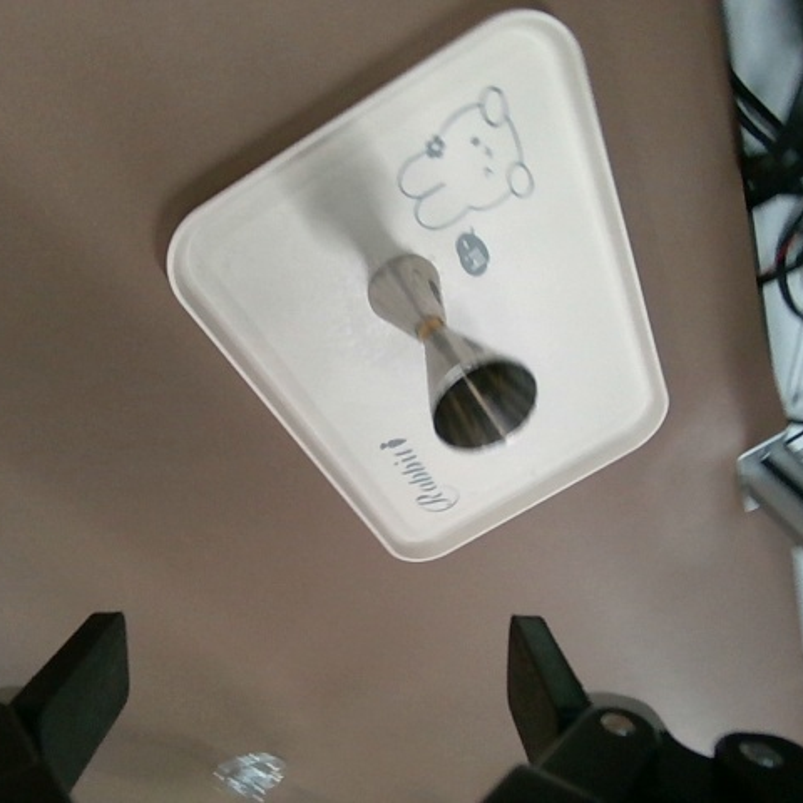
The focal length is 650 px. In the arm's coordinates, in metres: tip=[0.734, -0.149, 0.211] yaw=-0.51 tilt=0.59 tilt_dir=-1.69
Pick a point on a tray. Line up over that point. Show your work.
Tray: at (268, 253)
Where the gripper would land: (233, 294)
Error right in the picture ≈ 0.020 m
Error up in the picture ≈ 0.020 m
Picture right, in the arm's axes = (cos(yaw), sin(yaw)) = (cos(-0.51), sin(-0.51)) = (0.873, -0.488)
Picture up, in the arm's axes = (-sin(yaw), cos(yaw)) = (0.488, 0.873)
Move = error right × picture right + error up × picture up = 0.020 × (0.873, -0.488) + 0.020 × (0.488, 0.873) = (0.027, 0.008) m
Goal = tip + move = (0.734, -0.149) + (0.027, 0.008) = (0.761, -0.141) m
Distance to move = √(0.027² + 0.008²) = 0.028 m
Lined up already (within 0.02 m)? 0.028 ≥ 0.02, so no
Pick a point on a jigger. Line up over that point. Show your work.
Jigger: at (447, 343)
Where the gripper would land: (233, 294)
Error right in the picture ≈ 0.086 m
Error up in the picture ≈ 0.001 m
Picture right, in the arm's axes = (cos(yaw), sin(yaw)) = (cos(-0.51), sin(-0.51)) = (0.873, -0.488)
Picture up, in the arm's axes = (-sin(yaw), cos(yaw)) = (0.488, 0.873)
Move = error right × picture right + error up × picture up = 0.086 × (0.873, -0.488) + 0.001 × (0.488, 0.873) = (0.076, -0.041) m
Goal = tip + move = (0.734, -0.149) + (0.076, -0.041) = (0.810, -0.190) m
Distance to move = √(0.076² + (-0.041)²) = 0.086 m
Lined up already (within 0.02 m)? 0.086 ≥ 0.02, so no
